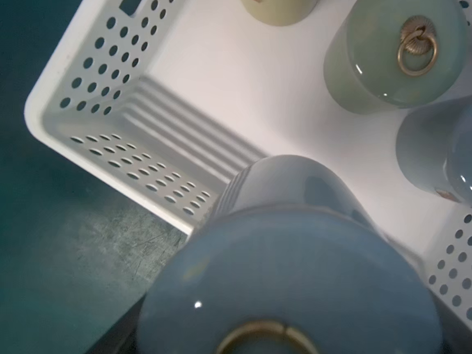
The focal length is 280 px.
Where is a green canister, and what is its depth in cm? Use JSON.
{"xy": [397, 51], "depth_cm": 17.1}
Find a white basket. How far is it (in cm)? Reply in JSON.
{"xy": [241, 92], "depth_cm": 25.6}
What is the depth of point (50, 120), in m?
0.18
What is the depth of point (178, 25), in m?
0.24
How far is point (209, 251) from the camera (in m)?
0.06
